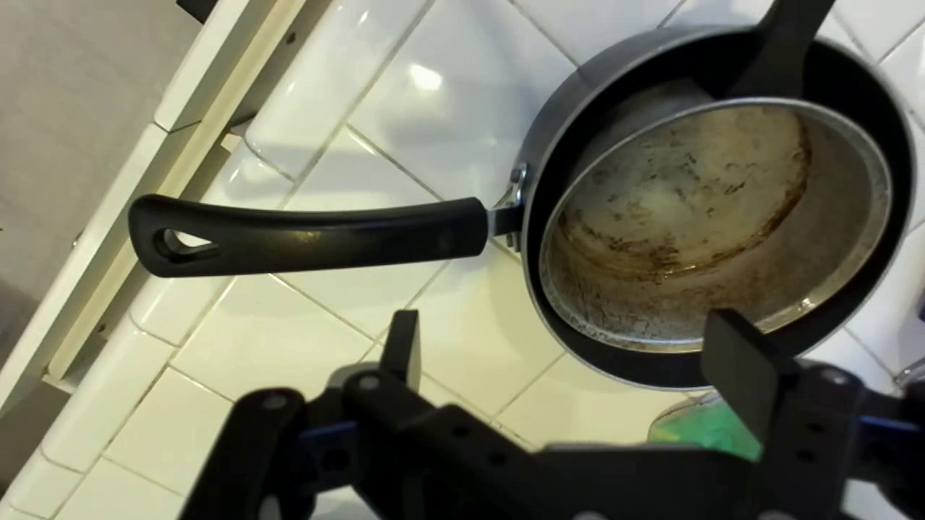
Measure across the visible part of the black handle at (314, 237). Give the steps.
Physical span: about 15.0 cm
Edges: (130, 235), (487, 239)
Apparent span = sqrt((487 - 130)^2 + (239 - 235)^2) = 357 px
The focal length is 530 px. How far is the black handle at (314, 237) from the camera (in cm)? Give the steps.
Depth = focal length * physical span / apparent span = 530 * 15.0 / 357 = 22.3 cm
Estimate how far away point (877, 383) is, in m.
0.419
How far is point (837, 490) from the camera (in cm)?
7.7
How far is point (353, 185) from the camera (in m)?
0.329
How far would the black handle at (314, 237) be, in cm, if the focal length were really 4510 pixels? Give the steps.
Depth = focal length * physical span / apparent span = 4510 * 15.0 / 357 = 189.5 cm
